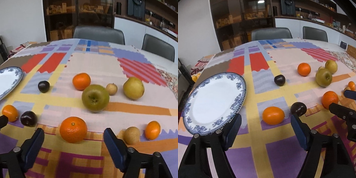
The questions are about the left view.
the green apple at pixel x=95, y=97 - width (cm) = 4.6
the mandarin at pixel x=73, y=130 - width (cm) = 4.0
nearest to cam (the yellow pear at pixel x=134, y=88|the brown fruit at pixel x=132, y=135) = brown fruit
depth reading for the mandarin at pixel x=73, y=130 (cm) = 13.0
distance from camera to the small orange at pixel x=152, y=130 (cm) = 12.5
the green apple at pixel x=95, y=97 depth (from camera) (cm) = 16.2
